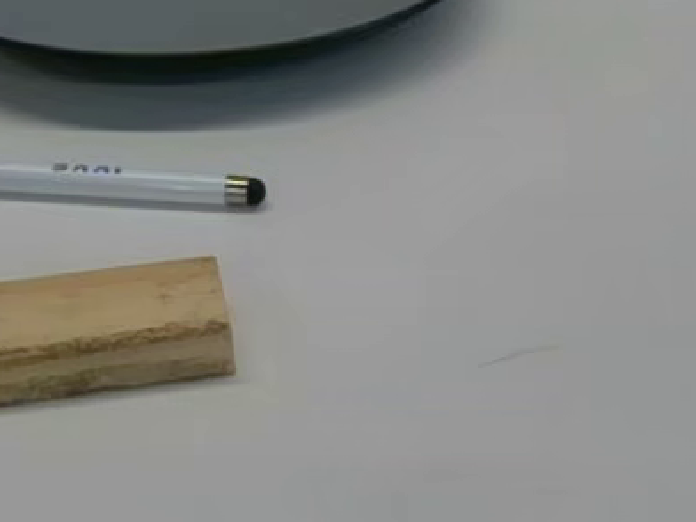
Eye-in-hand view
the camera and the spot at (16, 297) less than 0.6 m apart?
yes
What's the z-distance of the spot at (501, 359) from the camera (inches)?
Around 10.5 in.
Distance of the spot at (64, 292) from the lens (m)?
Looks like 0.259 m.
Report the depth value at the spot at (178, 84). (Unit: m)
Maybe 0.386 m.
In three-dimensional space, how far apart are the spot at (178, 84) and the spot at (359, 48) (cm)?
That's roughly 6.7 cm.
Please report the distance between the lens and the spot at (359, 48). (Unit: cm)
Approximately 41.0 cm.
